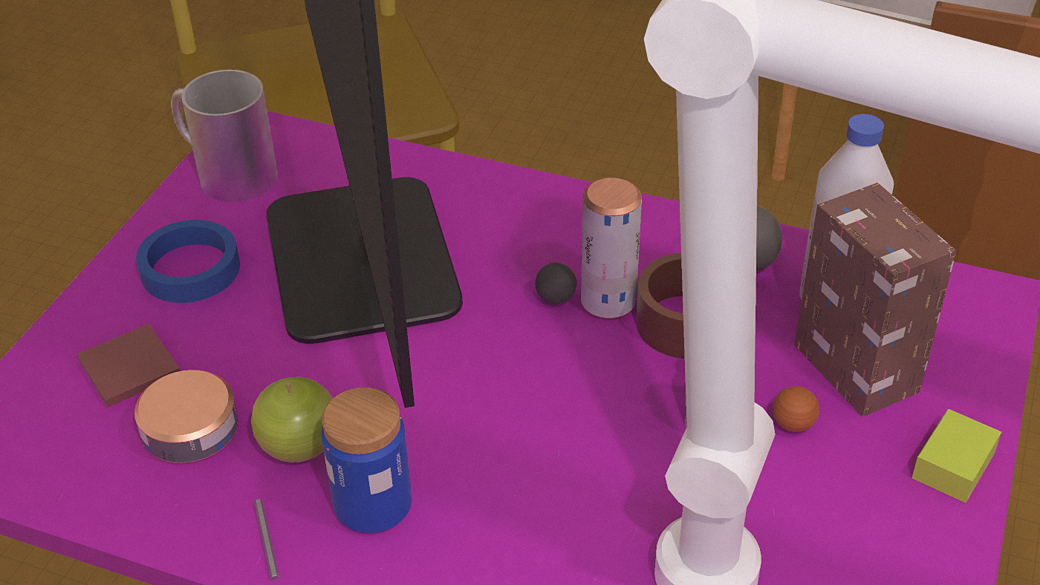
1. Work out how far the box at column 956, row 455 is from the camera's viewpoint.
115 cm
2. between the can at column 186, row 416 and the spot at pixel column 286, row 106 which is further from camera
the spot at pixel column 286, row 106
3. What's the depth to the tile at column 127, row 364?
127 cm
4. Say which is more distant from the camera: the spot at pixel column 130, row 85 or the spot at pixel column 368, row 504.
the spot at pixel column 130, row 85
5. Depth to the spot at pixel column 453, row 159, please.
151 cm
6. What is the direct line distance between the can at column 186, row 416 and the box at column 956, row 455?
65 cm
